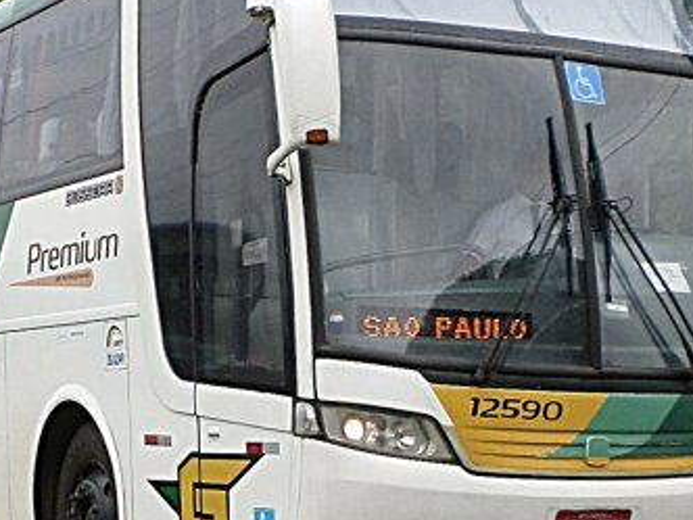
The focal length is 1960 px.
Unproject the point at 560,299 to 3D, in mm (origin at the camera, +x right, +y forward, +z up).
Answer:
(943, 8684, -175)

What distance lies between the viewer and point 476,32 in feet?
29.5

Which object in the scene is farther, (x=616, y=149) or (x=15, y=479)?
(x=15, y=479)

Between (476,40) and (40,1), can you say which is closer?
(476,40)

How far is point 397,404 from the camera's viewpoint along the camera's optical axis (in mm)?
8262

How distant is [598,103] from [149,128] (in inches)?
88.9

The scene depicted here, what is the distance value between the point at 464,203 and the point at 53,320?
3.05m

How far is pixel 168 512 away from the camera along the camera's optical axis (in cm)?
937

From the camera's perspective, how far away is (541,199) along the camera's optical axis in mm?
8787

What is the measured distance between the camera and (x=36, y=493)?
11.0 metres

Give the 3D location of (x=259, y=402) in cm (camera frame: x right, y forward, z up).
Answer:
(-38, 864, -63)

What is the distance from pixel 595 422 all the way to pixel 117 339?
2.62 m

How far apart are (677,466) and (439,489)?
126 centimetres

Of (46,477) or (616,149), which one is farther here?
(46,477)

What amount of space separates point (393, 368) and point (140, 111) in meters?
2.37

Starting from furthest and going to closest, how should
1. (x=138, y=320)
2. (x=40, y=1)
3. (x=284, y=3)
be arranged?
1. (x=40, y=1)
2. (x=138, y=320)
3. (x=284, y=3)

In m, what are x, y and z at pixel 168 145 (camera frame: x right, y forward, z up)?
(-0.88, 9.59, 0.56)

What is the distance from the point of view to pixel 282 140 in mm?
8265

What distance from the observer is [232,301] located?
8934 mm

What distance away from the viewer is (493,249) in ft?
28.3

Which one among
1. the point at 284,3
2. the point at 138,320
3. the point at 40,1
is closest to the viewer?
the point at 284,3

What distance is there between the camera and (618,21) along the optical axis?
31.1 feet

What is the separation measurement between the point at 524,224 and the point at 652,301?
2.32ft
